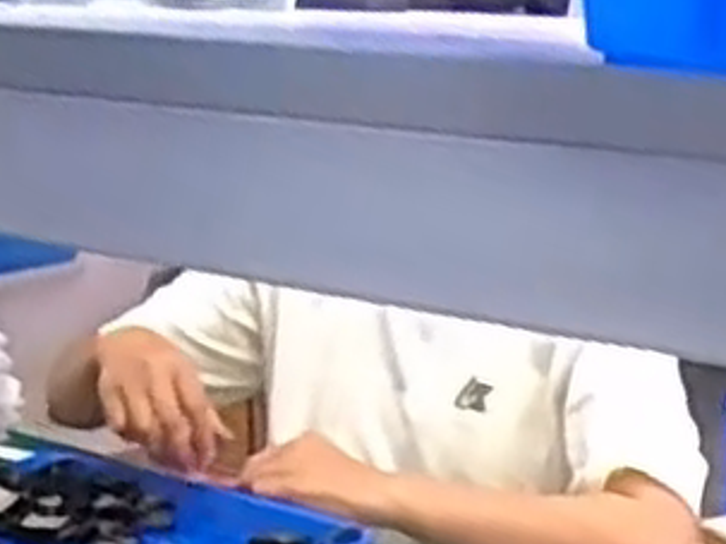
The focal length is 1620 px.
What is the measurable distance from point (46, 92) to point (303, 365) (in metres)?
0.931

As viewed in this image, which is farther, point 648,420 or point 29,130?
point 648,420

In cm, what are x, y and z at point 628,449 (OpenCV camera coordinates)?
(19.5, 13.0, 118.1)

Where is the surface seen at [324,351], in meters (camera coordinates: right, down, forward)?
(-0.031, 0.065, 1.325)

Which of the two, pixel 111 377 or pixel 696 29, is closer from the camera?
pixel 696 29

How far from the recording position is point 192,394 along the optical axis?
46.75 inches

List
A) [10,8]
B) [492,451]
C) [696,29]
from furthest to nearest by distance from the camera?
[492,451] > [10,8] > [696,29]

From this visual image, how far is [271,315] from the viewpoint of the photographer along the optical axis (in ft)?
4.430

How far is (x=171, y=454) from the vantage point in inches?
46.52

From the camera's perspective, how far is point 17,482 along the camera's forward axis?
1.162 m

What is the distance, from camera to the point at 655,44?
31.1 centimetres

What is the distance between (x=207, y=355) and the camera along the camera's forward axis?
137.4cm

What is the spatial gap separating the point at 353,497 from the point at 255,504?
7.0cm

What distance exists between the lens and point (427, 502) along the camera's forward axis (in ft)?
3.772

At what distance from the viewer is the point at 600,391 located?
46.85 inches

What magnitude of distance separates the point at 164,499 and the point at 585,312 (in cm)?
86.9

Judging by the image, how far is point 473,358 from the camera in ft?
4.150

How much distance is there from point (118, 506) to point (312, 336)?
243mm

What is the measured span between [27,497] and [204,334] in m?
0.263

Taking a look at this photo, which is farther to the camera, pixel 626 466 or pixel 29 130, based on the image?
pixel 626 466

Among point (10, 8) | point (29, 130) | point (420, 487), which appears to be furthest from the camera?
point (420, 487)

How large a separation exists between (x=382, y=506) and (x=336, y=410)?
0.184 meters

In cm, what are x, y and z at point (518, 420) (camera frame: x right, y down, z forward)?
(12.2, 11.6, 125.7)
